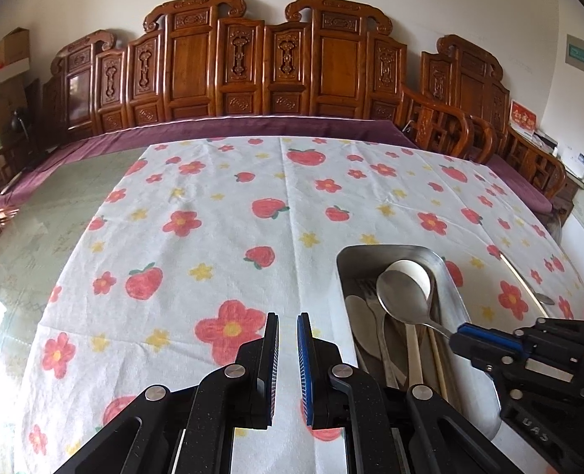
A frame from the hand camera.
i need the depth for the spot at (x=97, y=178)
44.5 cm.
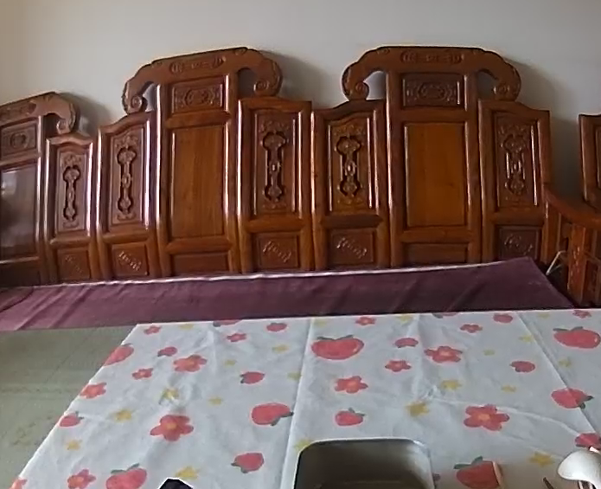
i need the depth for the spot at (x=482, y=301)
118.7 cm.
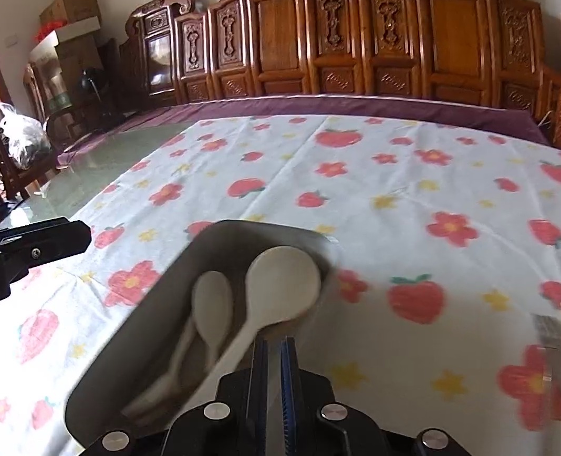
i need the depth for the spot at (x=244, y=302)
26.3 cm.
